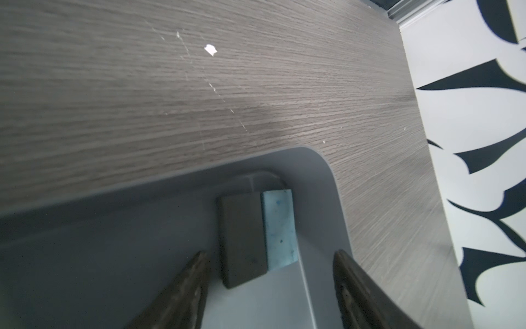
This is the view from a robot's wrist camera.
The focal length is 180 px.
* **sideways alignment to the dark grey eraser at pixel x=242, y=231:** Left: 14 millimeters
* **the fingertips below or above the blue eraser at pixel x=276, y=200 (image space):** Below
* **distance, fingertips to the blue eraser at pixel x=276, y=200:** 33 millimeters
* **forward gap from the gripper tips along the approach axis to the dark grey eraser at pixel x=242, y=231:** 10 millimeters
